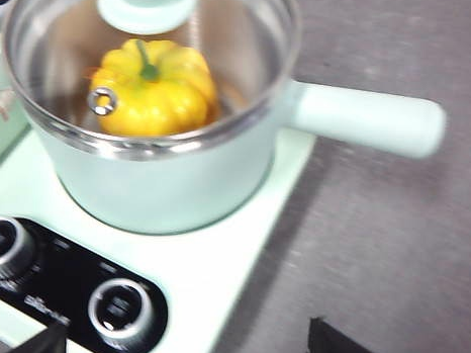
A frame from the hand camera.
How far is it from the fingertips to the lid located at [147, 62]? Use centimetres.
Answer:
My estimate: 20.2 cm.
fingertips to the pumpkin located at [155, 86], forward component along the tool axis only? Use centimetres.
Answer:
Close to 18.4 cm.
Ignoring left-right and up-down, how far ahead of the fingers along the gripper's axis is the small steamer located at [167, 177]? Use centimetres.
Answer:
Around 12.0 cm forward.
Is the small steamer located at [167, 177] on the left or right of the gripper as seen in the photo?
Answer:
Looks like left.
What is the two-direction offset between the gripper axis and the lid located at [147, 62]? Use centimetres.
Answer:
You'd move 2.4 cm left and 6.5 cm up.
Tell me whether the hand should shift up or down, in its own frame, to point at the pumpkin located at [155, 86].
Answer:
It's up.
